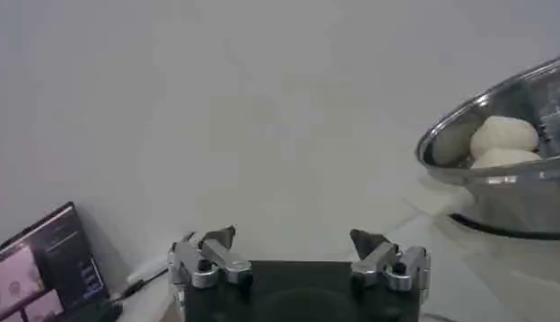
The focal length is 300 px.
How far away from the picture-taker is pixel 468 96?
0.61 metres

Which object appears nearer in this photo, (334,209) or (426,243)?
(426,243)

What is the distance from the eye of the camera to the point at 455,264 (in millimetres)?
488

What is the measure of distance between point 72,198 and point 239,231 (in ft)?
1.41

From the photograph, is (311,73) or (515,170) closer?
(515,170)

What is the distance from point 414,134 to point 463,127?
0.20 m

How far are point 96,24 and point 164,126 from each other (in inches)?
10.45

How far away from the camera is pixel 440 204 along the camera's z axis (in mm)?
298

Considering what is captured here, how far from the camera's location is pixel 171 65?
0.65 metres

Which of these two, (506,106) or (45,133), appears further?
(45,133)

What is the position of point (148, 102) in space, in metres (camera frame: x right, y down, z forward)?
(-0.301, -0.134, 0.674)

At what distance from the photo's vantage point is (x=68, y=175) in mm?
725

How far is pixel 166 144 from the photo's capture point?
691mm

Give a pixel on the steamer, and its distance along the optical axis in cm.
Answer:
(496,175), 24.9 cm

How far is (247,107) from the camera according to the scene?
657mm

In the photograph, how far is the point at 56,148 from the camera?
2.346ft

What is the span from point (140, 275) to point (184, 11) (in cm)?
59.5

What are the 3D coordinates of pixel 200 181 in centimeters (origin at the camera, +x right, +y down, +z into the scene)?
(-18.8, 4.9, 70.1)

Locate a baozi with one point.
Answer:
(503,134)
